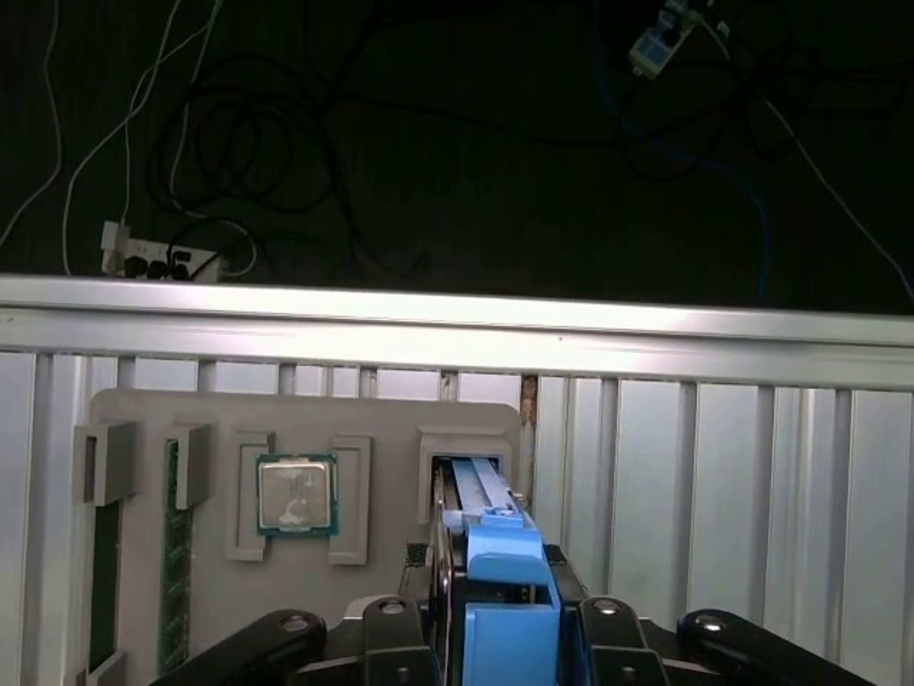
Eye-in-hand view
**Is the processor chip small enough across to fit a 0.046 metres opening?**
Yes.

